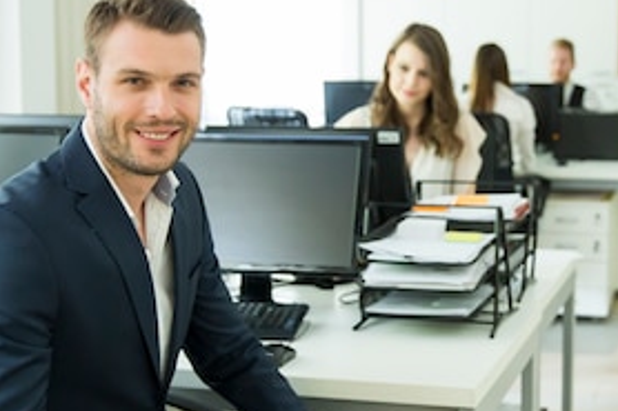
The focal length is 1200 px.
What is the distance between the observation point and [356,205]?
258 centimetres

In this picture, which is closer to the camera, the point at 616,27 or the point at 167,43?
the point at 167,43

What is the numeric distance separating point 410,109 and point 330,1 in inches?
172

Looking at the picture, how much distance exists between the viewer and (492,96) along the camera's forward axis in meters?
5.51

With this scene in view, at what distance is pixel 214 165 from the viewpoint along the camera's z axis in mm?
2711

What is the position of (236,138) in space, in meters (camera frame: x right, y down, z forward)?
(-0.16, -0.15, 2.70)

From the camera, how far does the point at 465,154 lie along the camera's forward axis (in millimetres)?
3880

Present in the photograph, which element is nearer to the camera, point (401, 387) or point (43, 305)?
point (43, 305)

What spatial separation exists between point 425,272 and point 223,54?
410 centimetres

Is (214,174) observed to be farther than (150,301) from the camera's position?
Yes

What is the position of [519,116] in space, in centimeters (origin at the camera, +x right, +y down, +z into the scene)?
(97, -41, 547)

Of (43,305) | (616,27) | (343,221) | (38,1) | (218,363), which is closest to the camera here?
(43,305)

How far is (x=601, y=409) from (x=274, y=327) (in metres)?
2.21

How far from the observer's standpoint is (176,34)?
1.83 m

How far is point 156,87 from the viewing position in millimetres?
1817

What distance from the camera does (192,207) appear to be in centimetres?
202

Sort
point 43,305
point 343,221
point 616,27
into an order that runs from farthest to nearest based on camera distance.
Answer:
1. point 616,27
2. point 343,221
3. point 43,305

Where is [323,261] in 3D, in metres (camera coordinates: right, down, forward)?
(0.03, 0.12, 2.60)

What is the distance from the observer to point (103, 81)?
1827 mm

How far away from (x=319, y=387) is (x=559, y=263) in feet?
3.88

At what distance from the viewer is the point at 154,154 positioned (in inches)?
71.7

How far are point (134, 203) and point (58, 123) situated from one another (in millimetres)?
1158

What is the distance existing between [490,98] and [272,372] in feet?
11.8
